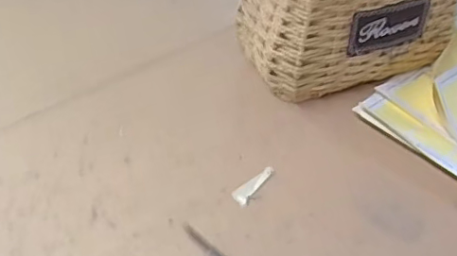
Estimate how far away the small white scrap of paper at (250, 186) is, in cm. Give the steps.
Edges: (269, 166), (236, 202)
Actual span ~ 5.2 cm
Span in pixels = sqrt((269 - 236)**2 + (202 - 166)**2) = 49 px
Focal length ~ 540 px
Distance = focal length * actual span / span in pixels = 540 * 5.2 / 49 = 57.3 cm
